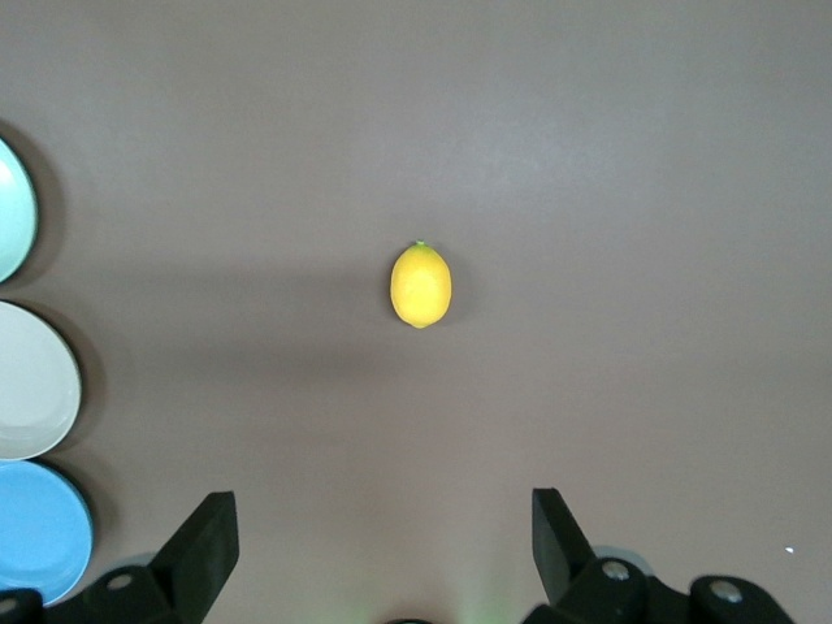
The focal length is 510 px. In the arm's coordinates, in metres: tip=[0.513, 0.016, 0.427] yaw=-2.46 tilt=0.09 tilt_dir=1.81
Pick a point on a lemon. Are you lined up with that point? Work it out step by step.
Lemon: at (420, 280)
Going straight down, the gripper lands at: (418, 306)
Gap right in the image ~ 0.003 m
Gap up in the image ~ 0.027 m
Image right, in the arm's axes = (cos(yaw), sin(yaw)) = (cos(-2.46), sin(-2.46)) = (-0.777, -0.630)
Image up, in the arm's axes = (-sin(yaw), cos(yaw)) = (0.630, -0.777)
Move = gap right * image right + gap up * image up = 0.003 * (-0.777, -0.630) + 0.027 * (0.630, -0.777) = (0.015, -0.023) m
Goal = tip + move = (0.513, 0.016) + (0.015, -0.023) = (0.528, -0.007) m
Distance to move = sqrt(0.015**2 + (-0.023)**2) = 0.027 m
Lined up (within 0.02 m)? 0.027 >= 0.02, so no
